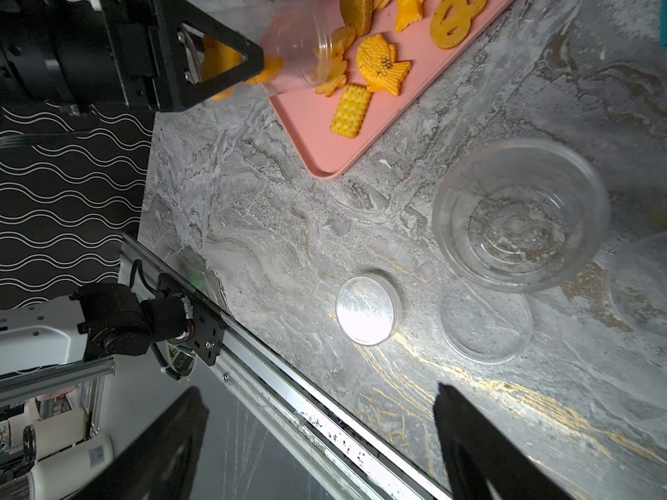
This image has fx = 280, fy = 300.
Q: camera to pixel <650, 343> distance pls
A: 0.183m
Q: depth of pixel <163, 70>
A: 0.191m
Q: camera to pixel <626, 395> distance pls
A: 0.189m
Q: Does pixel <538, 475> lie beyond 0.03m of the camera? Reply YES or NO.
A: YES
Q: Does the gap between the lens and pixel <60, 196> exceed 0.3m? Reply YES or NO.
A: YES
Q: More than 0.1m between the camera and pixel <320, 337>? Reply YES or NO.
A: YES
